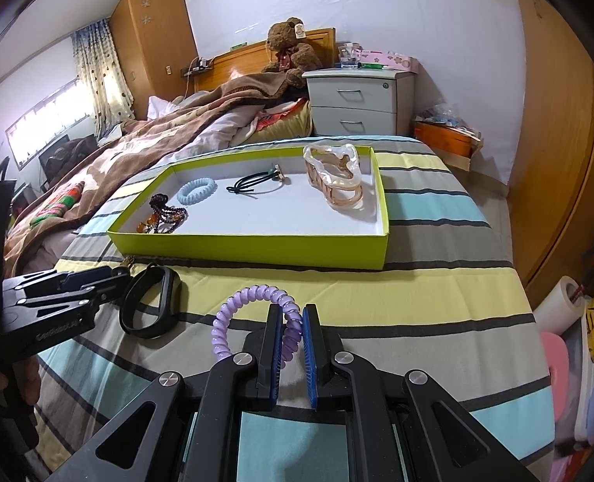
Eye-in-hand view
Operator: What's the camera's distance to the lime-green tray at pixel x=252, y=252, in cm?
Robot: 17.3 cm
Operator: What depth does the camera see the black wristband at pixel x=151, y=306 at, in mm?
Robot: 166 mm
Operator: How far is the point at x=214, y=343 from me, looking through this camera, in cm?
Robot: 12.0 cm
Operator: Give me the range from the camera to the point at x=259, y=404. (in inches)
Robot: 2.3 in
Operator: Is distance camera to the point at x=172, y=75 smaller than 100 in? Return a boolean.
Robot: true
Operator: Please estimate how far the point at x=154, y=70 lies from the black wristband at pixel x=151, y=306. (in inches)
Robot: 90.4 in
